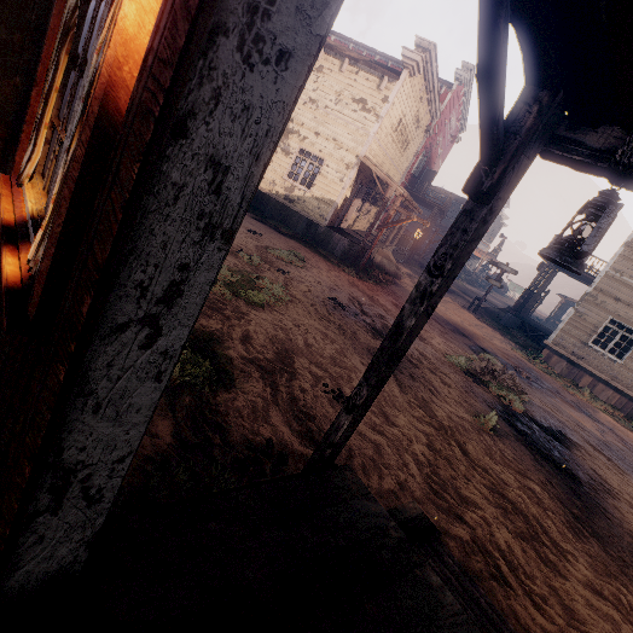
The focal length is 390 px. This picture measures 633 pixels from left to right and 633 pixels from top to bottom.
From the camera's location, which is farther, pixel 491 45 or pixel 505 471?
pixel 505 471

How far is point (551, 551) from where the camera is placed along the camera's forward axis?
17.1 ft

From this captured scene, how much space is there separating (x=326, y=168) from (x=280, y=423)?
1356 centimetres

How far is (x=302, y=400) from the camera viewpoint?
534cm

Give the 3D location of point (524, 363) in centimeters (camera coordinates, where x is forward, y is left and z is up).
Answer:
(1661, -878, -193)

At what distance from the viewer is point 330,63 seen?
15.1 metres

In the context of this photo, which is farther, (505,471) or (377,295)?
(377,295)

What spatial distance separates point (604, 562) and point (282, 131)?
23.9 feet

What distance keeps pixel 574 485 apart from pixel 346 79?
49.8 feet

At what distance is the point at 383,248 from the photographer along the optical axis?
20.8 meters

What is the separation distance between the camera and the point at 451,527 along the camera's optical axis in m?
4.58

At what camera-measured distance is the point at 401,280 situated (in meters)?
20.2

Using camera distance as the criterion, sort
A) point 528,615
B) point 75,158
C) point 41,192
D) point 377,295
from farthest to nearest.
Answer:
point 377,295 > point 528,615 > point 41,192 > point 75,158

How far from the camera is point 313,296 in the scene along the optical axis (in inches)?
394

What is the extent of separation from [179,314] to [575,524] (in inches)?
292

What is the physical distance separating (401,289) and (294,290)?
930cm

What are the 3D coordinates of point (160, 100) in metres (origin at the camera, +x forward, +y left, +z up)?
(0.74, 0.31, 0.43)

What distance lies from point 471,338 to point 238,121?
1607 cm

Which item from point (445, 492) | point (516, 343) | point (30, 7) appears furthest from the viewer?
point (516, 343)

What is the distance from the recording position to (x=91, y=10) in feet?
6.29

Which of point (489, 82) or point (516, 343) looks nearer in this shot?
point (489, 82)

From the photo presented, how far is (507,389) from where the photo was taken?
10735mm

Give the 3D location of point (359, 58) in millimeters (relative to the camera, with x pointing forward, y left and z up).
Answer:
(14842, -1691, 10227)
